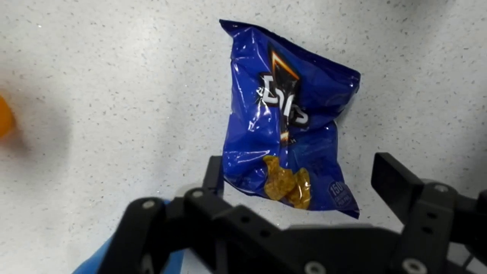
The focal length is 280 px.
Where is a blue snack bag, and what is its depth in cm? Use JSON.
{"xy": [295, 88], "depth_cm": 17.7}
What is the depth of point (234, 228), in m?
0.088
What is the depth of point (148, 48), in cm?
23.3
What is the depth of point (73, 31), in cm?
22.9
